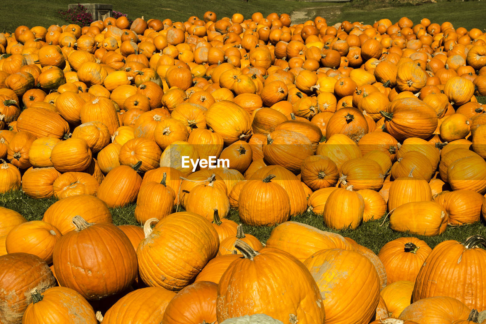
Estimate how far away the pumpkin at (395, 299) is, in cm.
292.2
